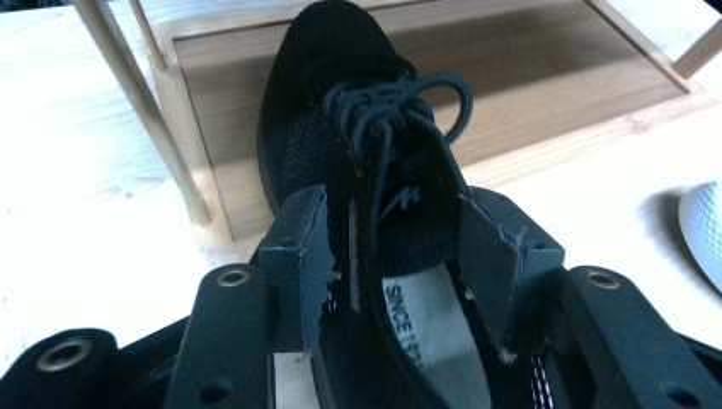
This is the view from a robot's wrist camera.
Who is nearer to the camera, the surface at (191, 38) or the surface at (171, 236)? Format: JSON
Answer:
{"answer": "surface at (171, 236)"}
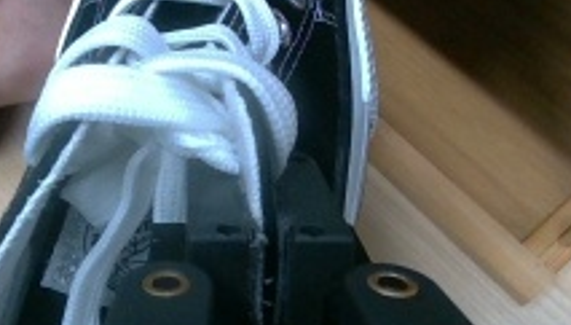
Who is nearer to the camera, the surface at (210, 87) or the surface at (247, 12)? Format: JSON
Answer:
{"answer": "surface at (210, 87)"}
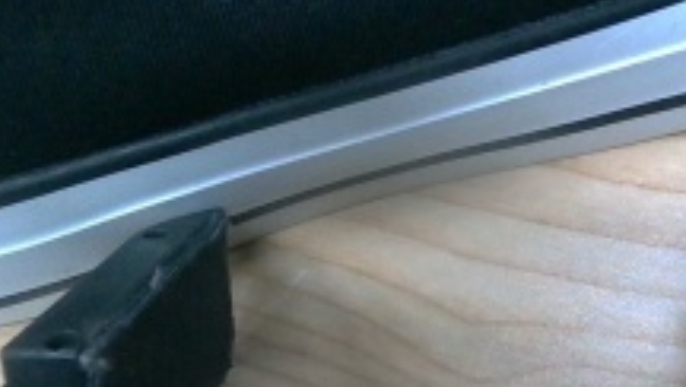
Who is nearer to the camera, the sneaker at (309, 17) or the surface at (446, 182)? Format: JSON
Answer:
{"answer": "sneaker at (309, 17)"}
